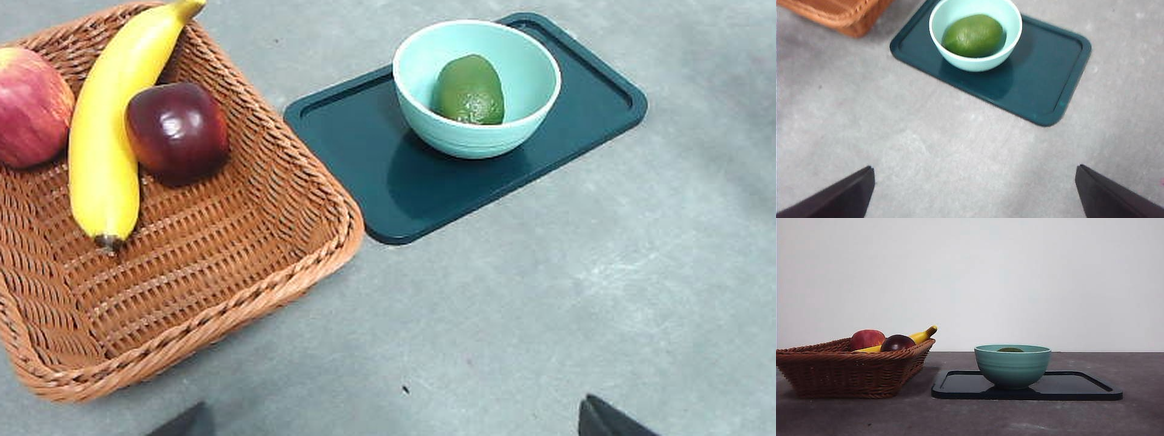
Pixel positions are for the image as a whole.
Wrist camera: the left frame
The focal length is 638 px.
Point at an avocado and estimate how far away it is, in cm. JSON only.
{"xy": [473, 90], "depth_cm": 46.1}
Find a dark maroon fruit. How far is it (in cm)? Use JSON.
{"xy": [180, 132], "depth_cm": 40.6}
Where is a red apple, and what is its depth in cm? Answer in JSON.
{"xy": [13, 103], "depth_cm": 40.4}
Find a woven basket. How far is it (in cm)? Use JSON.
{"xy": [222, 278], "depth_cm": 40.8}
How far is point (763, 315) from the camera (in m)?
0.416
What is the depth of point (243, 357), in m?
0.386
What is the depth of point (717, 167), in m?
0.492
